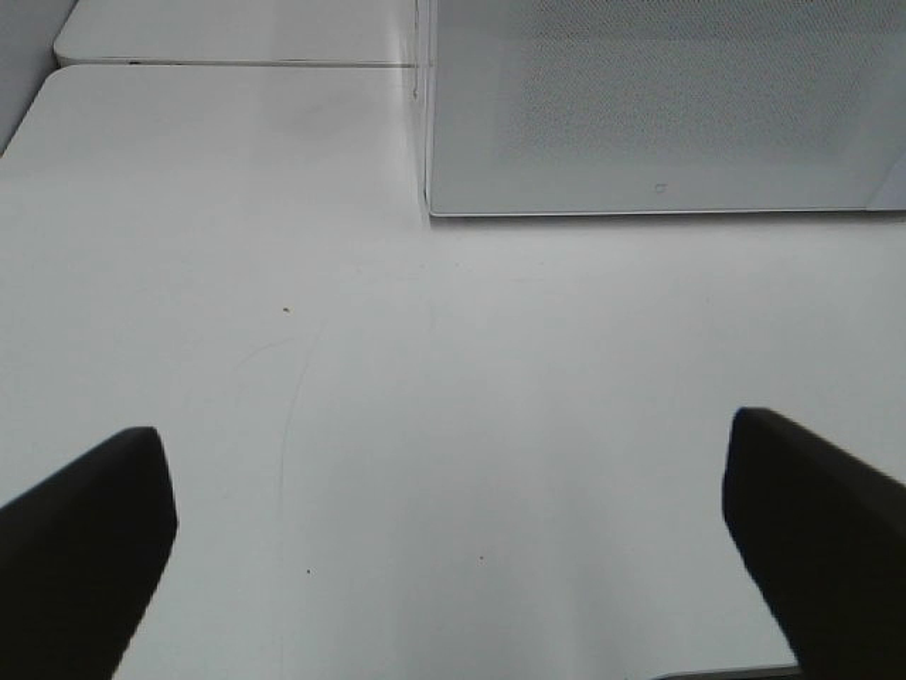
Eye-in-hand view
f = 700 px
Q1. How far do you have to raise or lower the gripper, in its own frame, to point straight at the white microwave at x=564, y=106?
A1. Up: 3.2 centimetres.

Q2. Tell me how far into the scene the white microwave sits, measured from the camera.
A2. 47.2 centimetres.

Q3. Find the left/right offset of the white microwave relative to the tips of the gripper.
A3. Right: 8.2 centimetres.

